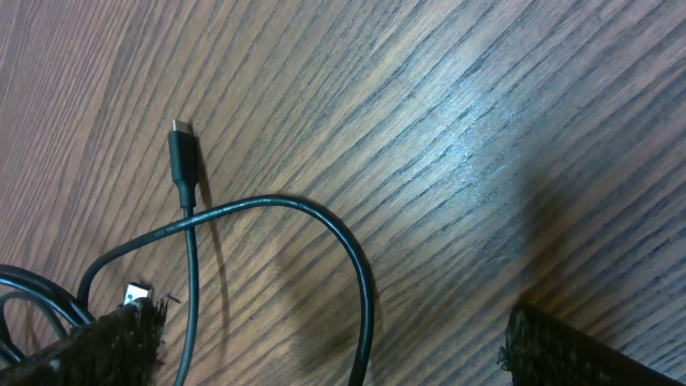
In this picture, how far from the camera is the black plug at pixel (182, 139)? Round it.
Approximately 6 inches.
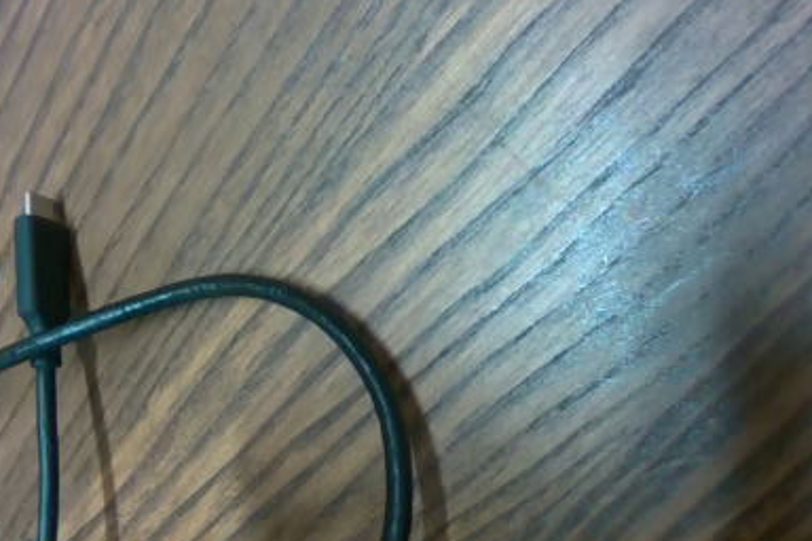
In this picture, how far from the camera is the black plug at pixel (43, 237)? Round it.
Approximately 6 inches.
